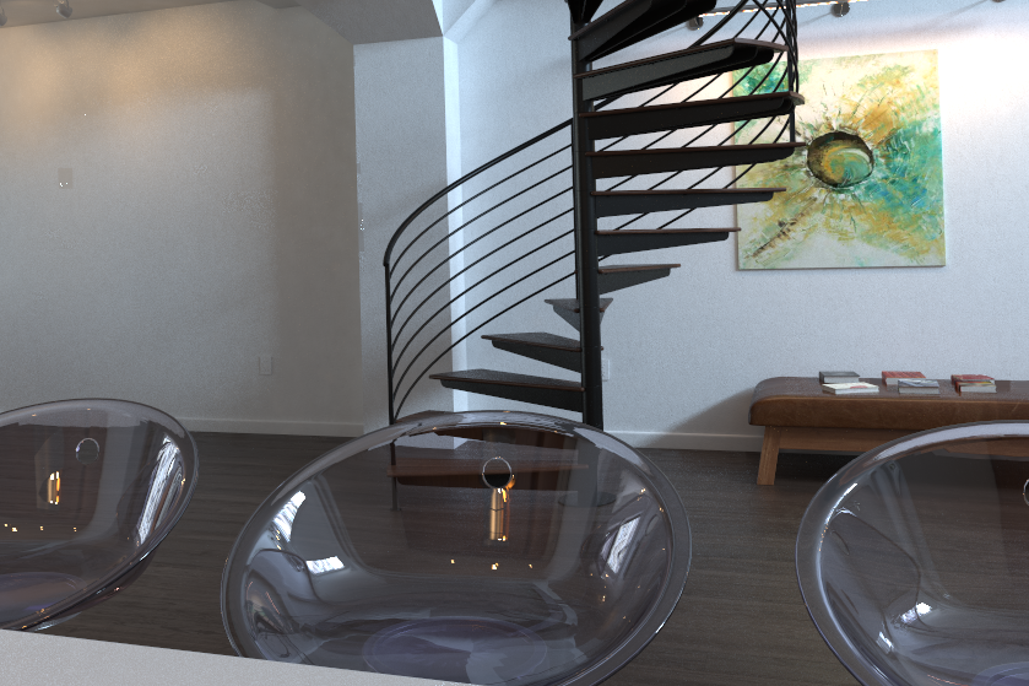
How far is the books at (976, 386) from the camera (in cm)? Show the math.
Edge pixels: (956, 389), (996, 386)
True size ≈ 20.4 cm
Apparent size = √((996 − 956)² + (389 − 386)²) = 40 px
Focal length ≈ 1090 px
Distance = focal length × true size ÷ apparent size = 1090 × 20.4 ÷ 40 = 555.9 cm
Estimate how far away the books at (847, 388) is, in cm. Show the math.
Edge pixels: (824, 390), (879, 387)
True size ≈ 28.5 cm
Apparent size = √((879 − 824)² + (390 − 387)²) = 55 px
Distance = focal length × true size ÷ apparent size = 1090 × 28.5 ÷ 55 = 564.8 cm
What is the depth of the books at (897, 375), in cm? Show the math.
Edge pixels: (881, 376), (925, 377)
True size ≈ 23.2 cm
Apparent size = √((925 − 881)² + (377 − 376)²) = 44 px
Distance = focal length × true size ÷ apparent size = 1090 × 23.2 ÷ 44 = 574.7 cm
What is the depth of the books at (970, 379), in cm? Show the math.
Edge pixels: (951, 378), (992, 379)
True size ≈ 21.7 cm
Apparent size = √((992 − 951)² + (379 − 378)²) = 41 px
Distance = focal length × true size ÷ apparent size = 1090 × 21.7 ÷ 41 = 576.9 cm
